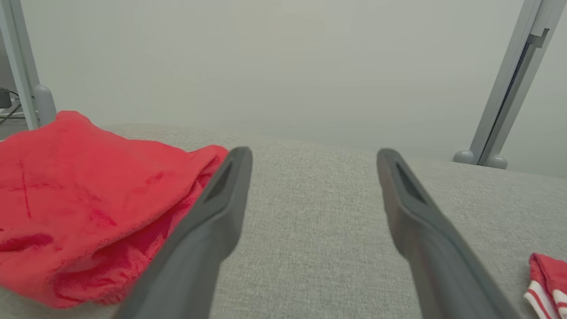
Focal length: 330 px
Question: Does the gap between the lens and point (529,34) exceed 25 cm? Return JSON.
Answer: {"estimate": true}

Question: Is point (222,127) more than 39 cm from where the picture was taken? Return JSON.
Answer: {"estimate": true}

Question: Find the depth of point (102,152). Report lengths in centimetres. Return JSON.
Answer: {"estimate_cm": 27.6}

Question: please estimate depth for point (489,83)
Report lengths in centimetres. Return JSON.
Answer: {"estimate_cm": 57.8}

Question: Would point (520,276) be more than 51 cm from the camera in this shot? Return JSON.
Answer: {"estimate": false}

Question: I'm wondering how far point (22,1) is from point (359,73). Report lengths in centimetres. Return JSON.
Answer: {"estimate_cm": 71.5}

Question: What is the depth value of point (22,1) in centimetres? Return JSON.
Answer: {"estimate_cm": 70.8}

